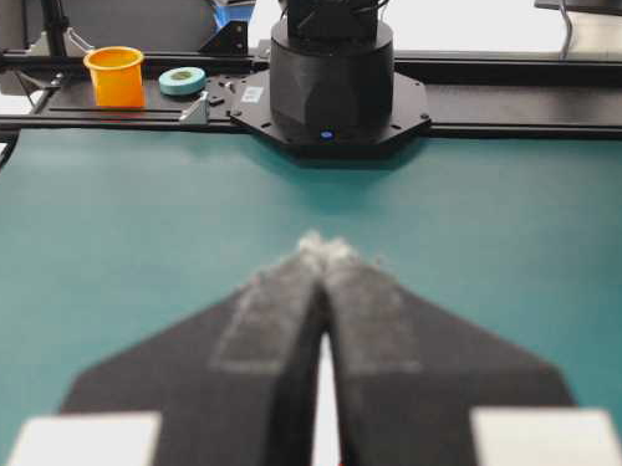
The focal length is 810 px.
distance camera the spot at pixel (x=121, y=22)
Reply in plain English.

From the look of it, the spot at pixel (x=121, y=22) is 156.8 centimeters from the camera.

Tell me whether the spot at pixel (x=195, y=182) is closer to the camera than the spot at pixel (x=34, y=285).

no

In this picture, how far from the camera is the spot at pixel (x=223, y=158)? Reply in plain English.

Measured from the camera, the spot at pixel (x=223, y=158) is 77.2 centimeters away.

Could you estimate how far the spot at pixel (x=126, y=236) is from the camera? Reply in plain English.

The distance between the camera and the spot at pixel (x=126, y=236) comes out to 66.2 centimeters.

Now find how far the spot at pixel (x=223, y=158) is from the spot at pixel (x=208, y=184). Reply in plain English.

The distance from the spot at pixel (x=208, y=184) to the spot at pixel (x=223, y=158) is 4.9 centimeters.

